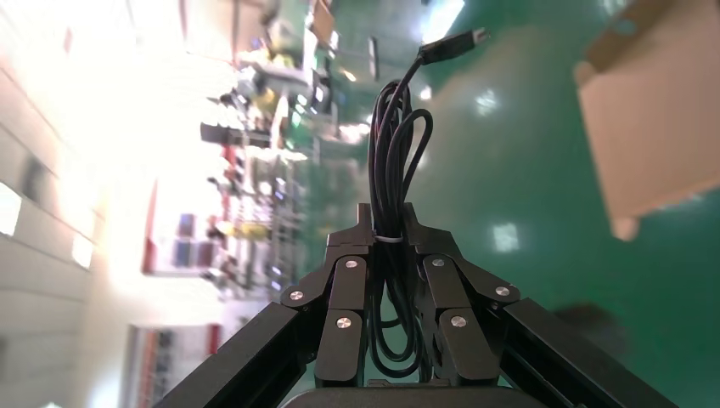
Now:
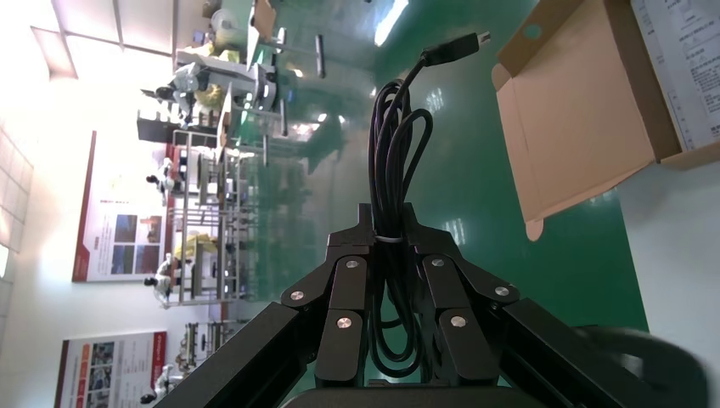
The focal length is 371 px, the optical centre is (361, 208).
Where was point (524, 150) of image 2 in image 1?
[609, 151]
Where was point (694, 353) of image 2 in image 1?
out of view
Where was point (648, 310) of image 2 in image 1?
out of view
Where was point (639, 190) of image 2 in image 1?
out of view
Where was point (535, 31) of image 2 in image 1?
[628, 27]
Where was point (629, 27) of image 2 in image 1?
out of view
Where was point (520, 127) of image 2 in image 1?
[606, 126]
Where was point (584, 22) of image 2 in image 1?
[690, 13]
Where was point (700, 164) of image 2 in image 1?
out of view
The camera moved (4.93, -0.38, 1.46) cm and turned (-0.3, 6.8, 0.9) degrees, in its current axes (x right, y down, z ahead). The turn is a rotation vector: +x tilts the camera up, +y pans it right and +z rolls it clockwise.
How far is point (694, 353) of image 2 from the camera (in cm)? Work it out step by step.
Match in image 1: out of view, so can't triangulate
Depth by eye ≈ 39.3 cm
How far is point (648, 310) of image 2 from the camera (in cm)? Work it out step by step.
Match in image 1: out of view, so can't triangulate
Depth by eye ≈ 43.2 cm
